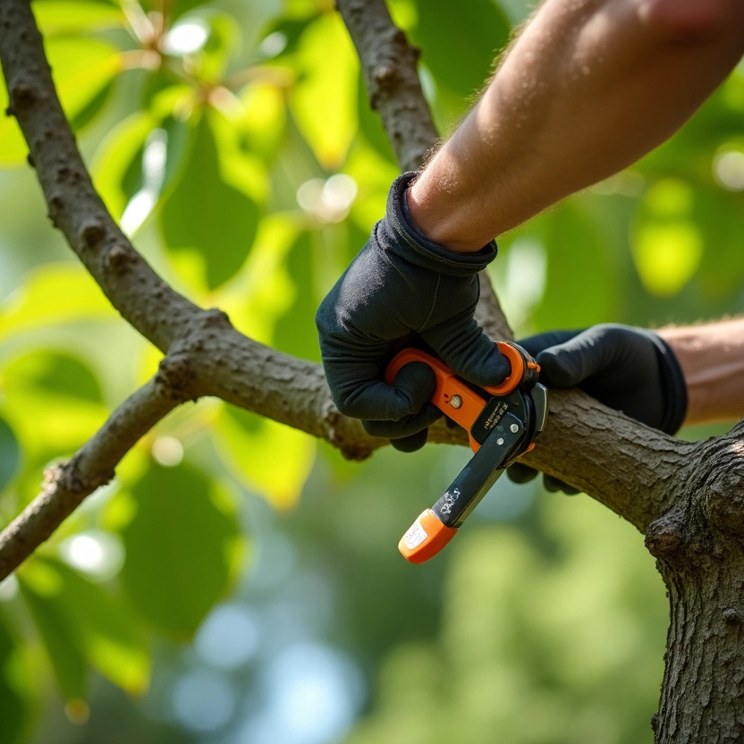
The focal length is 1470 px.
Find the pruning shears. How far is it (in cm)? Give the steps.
Pixel: (486, 433)
Opposite edges: (424, 562), (513, 343)
Size in pixels = sqrt((513 - 424)^2 + (562 - 343)^2) = 236 px
True size: about 14.5 cm
Depth = focal length * true size / size in pixels = 1470 * 14.5 / 236 = 90.3 cm
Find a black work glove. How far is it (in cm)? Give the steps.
Pixel: (398, 312)
Opposite edges: (387, 436), (415, 175)
Size in pixels = sqrt((415 - 387)^2 + (436 - 175)^2) = 262 px
True size: about 16.0 cm
Depth = focal length * true size / size in pixels = 1470 * 16.0 / 262 = 89.8 cm
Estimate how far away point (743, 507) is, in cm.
85.5
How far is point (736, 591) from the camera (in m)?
0.862
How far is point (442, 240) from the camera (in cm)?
84.7
